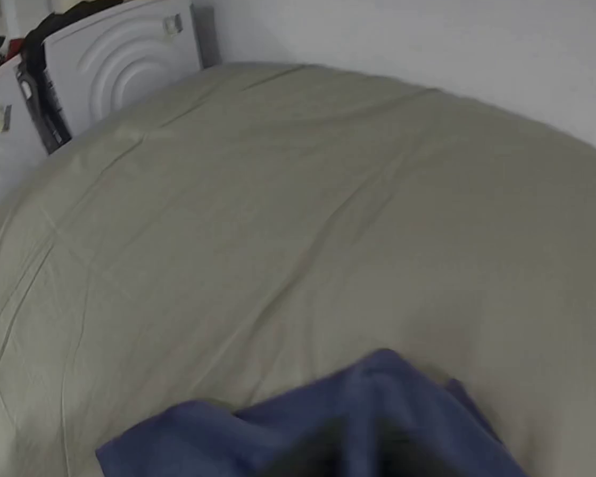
- range the spot at pixel 204,318 to the spot at pixel 97,378 (inches): 4
- the spot at pixel 433,344 depth (inches): 7
- estimated 3D distance, the spot at pixel 114,304 to the spot at pixel 343,334 (inches): 8
- distance the spot at pixel 409,184 to the spot at pixel 494,215 (inches): 4
- depth reading for the spot at pixel 409,184 (inches): 12
- range to the spot at pixel 204,318 (inches): 9
